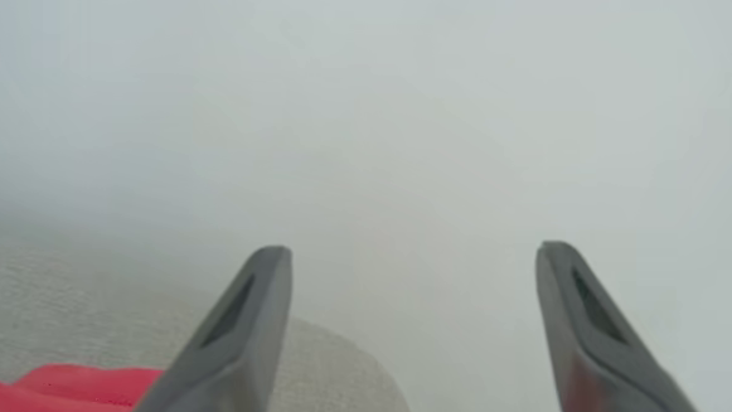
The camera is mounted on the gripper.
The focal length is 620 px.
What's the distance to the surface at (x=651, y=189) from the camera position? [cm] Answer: Estimated at 50.8 centimeters.
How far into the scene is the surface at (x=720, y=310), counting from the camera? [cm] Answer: 59.1 centimeters or so.
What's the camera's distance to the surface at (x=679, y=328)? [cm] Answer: The surface at (x=679, y=328) sits about 60.2 centimeters away.
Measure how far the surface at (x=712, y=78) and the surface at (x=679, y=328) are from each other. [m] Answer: ~0.277 meters
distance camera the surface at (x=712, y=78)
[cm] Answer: Around 45.3 centimeters.
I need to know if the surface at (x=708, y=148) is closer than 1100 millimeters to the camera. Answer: Yes
